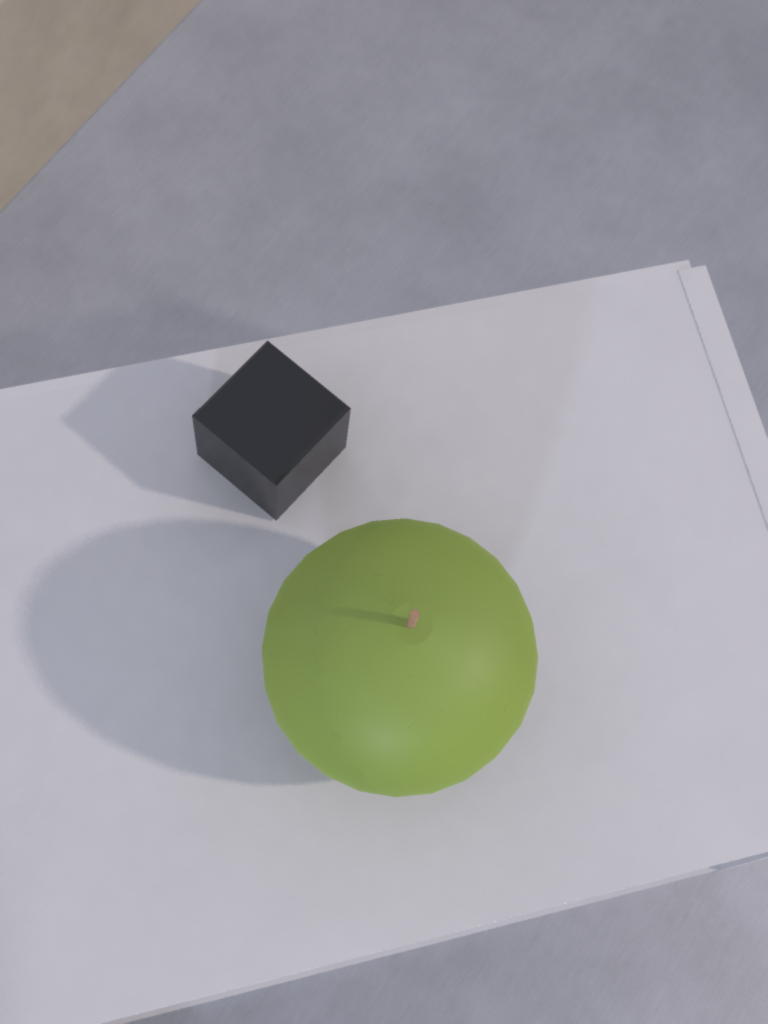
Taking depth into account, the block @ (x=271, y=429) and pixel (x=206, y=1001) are 25.2 cm apart.
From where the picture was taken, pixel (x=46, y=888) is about 40.8 cm away.
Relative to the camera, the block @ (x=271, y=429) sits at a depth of 42.4 cm.
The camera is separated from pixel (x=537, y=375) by 47.5 cm.
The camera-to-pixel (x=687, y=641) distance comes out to 44.8 cm.
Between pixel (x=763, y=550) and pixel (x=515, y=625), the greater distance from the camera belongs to pixel (x=763, y=550).
